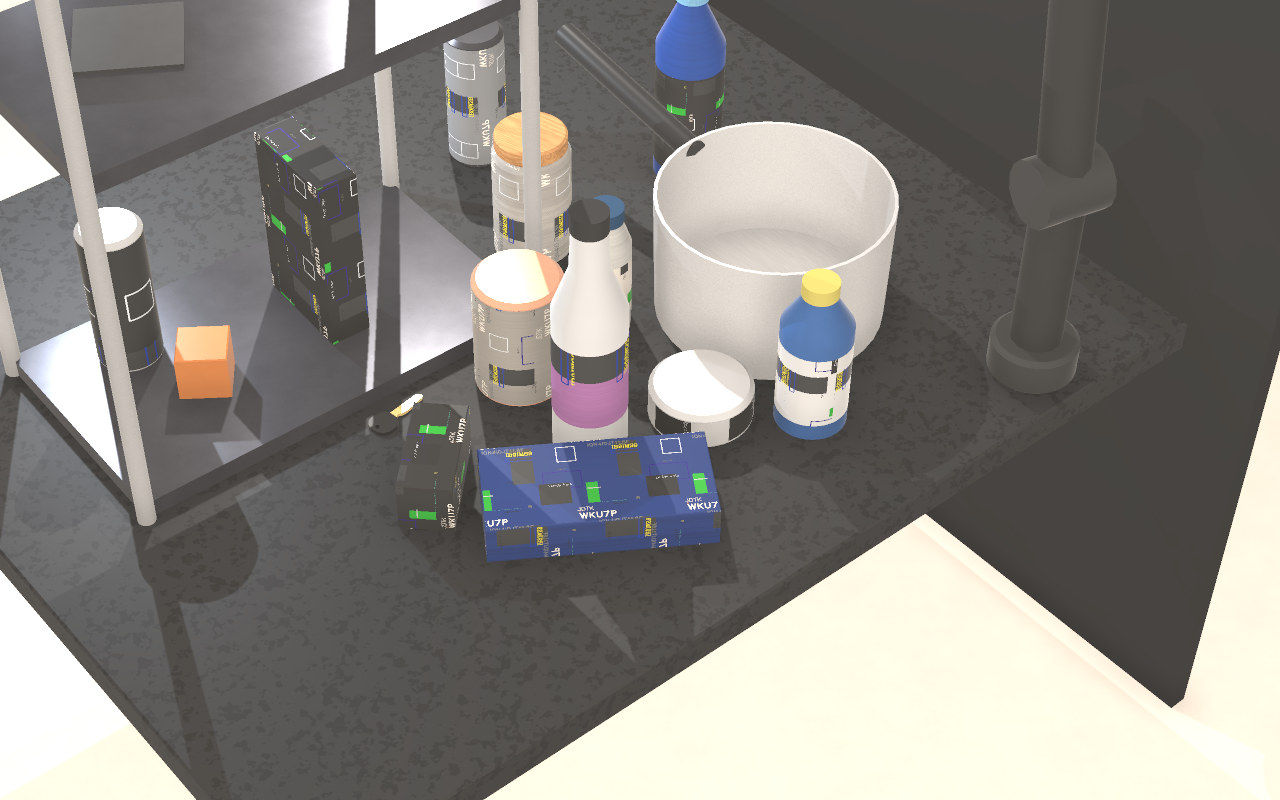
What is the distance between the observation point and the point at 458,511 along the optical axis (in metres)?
1.774

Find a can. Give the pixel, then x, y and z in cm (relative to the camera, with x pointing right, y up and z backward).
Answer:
(475, 92), at (-14.4, 27.0, -202.8)

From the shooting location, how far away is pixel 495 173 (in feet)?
6.338

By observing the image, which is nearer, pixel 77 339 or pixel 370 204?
pixel 77 339

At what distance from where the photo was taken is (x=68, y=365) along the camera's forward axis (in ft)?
6.131

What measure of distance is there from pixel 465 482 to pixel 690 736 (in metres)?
0.671

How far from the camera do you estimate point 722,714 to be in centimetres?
240.2

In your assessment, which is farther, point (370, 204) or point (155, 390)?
point (370, 204)

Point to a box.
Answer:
(598, 496)

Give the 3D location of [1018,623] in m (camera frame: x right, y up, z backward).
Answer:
(0.409, -0.241, -2.498)

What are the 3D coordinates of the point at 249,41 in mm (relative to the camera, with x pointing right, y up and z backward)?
(-280, 258, -1661)

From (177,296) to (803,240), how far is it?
53.8 cm

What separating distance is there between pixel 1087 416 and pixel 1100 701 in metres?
0.321

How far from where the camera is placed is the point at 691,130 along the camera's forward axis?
2.029 metres

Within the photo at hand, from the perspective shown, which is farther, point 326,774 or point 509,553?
point 509,553

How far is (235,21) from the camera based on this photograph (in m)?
1.679

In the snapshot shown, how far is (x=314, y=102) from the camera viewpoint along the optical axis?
7.076 ft

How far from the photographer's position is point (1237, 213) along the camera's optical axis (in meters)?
2.022

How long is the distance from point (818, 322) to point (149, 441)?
0.529 metres
